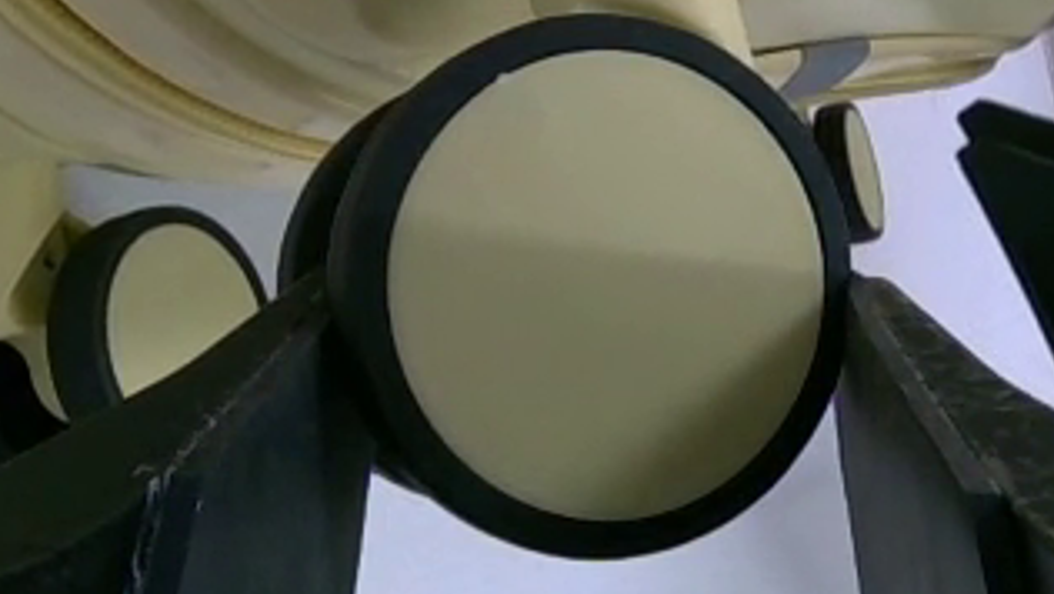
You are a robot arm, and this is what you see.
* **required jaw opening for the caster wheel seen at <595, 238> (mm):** 50
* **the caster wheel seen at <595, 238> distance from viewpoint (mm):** 127
